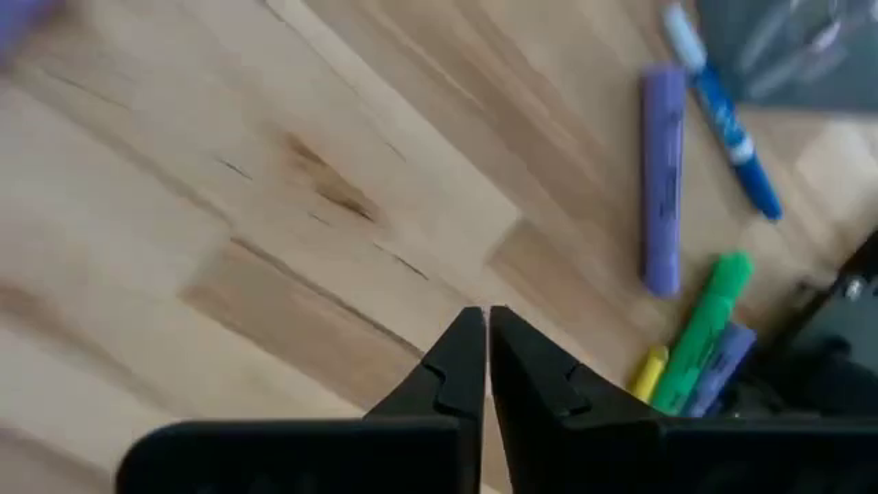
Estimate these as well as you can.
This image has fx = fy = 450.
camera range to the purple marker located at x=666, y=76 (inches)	8.9
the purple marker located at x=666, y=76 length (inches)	5.0
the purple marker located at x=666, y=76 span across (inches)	0.8
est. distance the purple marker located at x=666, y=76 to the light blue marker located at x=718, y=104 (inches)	1.5
